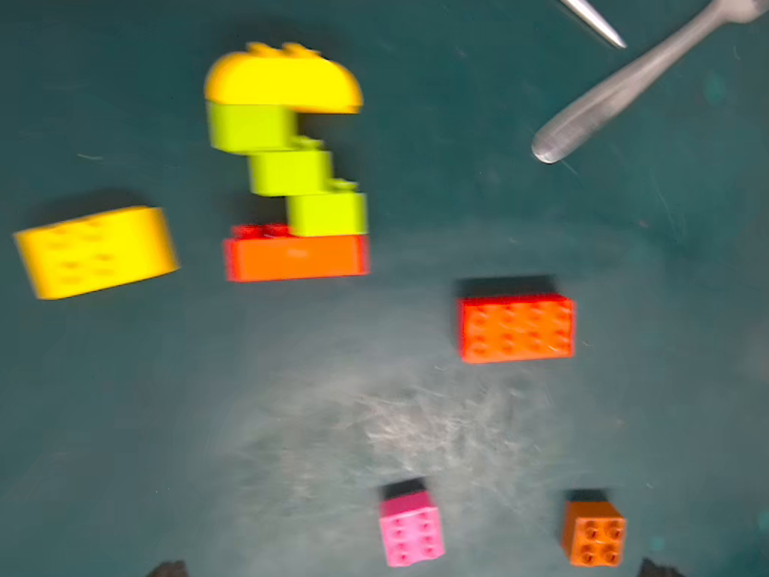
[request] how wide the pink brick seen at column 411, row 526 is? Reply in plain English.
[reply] Approximately 3.4 cm.
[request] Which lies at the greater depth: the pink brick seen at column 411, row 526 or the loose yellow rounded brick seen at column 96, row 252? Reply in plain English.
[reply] The pink brick is deeper.
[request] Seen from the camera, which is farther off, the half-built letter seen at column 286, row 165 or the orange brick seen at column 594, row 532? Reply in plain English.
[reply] The orange brick.
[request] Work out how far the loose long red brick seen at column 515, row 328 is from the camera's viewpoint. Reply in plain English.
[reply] That's 28.9 cm.
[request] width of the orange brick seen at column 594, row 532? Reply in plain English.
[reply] Close to 3.9 cm.
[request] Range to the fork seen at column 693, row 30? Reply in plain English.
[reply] Roughly 28.8 cm.
